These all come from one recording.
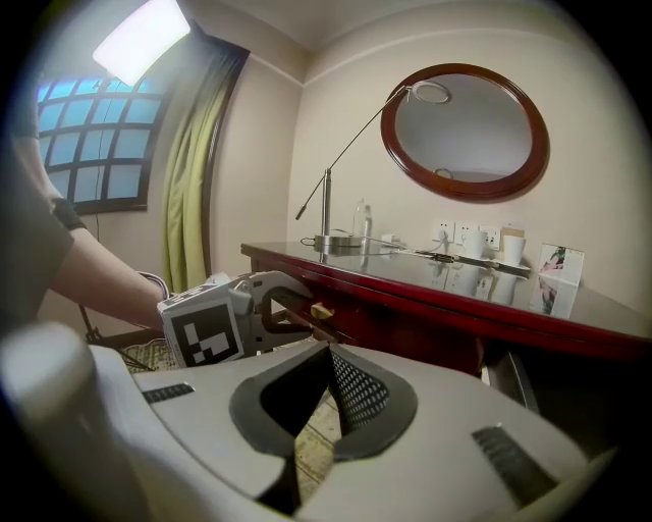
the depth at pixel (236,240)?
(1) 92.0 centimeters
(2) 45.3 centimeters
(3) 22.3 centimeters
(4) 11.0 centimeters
(1)
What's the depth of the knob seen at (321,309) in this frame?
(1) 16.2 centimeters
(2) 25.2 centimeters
(2)
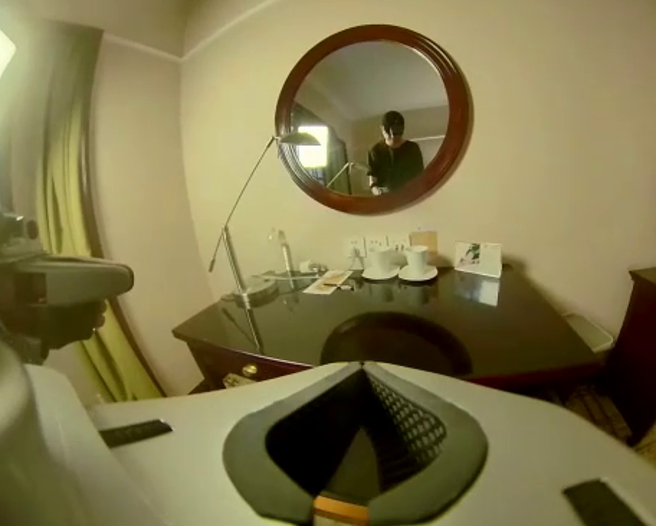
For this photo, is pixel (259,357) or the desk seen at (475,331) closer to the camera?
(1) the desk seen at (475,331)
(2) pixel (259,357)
(1)
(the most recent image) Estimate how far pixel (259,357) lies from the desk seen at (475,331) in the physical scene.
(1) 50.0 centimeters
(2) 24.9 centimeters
(1)
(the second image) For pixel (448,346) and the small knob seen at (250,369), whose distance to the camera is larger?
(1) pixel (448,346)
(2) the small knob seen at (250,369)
(2)
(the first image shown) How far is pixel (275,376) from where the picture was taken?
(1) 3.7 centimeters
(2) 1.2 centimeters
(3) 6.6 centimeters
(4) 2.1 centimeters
(3)
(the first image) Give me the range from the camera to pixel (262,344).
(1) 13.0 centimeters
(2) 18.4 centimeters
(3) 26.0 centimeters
(2)
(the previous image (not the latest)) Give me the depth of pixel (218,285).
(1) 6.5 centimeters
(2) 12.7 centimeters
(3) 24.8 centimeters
(2)
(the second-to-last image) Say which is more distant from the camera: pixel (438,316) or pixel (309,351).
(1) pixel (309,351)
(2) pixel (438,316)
(2)
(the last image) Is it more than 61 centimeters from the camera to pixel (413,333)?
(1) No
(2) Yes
(1)
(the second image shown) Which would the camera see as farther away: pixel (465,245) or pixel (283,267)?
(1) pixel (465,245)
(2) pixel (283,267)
(2)
